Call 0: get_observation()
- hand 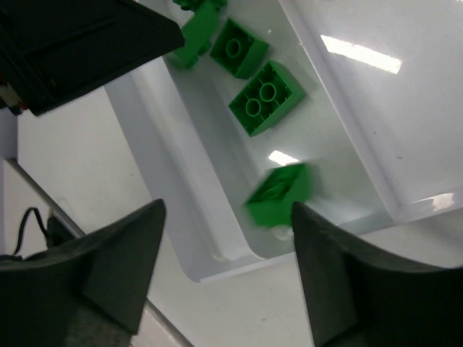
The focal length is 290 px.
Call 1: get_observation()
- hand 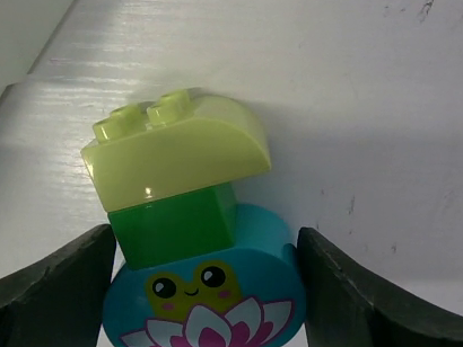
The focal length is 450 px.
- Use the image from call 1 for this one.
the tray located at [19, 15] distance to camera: 11 centimetres
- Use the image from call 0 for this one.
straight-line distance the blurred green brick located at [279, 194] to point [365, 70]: 10 centimetres
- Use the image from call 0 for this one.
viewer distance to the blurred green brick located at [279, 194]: 19 centimetres
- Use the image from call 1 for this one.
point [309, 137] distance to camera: 14 centimetres
